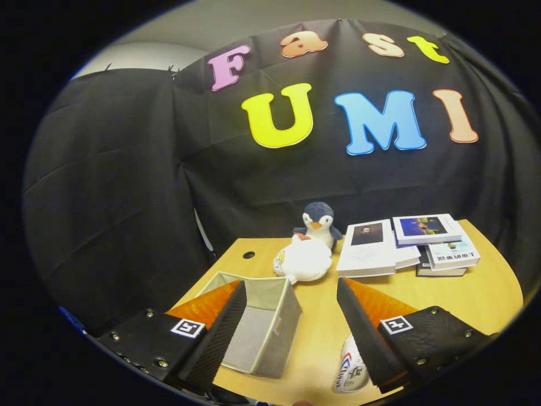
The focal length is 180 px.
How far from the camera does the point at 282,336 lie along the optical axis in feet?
0.85

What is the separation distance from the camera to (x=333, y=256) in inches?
22.76

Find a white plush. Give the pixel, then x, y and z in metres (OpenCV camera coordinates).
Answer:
(304, 260), at (0.092, 0.187, 0.491)

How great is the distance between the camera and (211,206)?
1.00m

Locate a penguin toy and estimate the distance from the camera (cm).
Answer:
(318, 224), 57.2 cm

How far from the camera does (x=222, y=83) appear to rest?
763mm

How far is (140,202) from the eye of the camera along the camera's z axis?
0.75m

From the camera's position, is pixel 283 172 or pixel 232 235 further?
pixel 232 235

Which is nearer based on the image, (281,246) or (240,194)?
(281,246)

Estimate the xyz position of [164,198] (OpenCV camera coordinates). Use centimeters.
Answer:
(-57.2, -3.1, 88.4)

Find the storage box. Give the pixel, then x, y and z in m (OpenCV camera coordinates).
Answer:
(263, 327), at (-0.029, 0.356, 0.366)

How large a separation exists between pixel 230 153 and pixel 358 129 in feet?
1.95

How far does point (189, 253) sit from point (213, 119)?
0.86 m

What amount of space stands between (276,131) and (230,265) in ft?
2.22

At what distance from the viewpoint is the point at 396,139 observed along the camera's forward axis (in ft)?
1.86

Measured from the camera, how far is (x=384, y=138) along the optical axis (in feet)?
1.94

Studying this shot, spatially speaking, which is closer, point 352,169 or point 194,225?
point 352,169

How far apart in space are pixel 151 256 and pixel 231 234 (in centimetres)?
48.5

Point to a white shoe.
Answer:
(351, 369)

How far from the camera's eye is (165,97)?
0.81 m

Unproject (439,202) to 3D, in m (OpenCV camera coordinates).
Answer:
(0.732, -0.012, 0.556)
